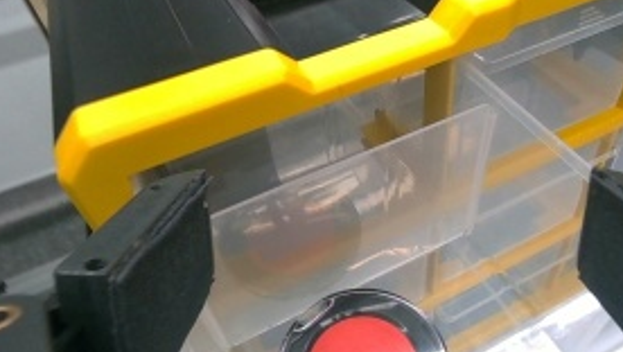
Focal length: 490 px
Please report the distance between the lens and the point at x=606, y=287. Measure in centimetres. It's about 8.6 cm away.
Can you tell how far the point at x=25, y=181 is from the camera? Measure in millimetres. The camera is 1437 mm from the point at x=25, y=181.
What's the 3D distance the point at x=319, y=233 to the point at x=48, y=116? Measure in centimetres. I get 137.0 cm.
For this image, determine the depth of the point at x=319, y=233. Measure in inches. Depth: 6.7 in.
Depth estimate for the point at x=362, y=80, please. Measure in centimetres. Its depth is about 15.8 cm.
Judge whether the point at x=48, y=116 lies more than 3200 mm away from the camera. no
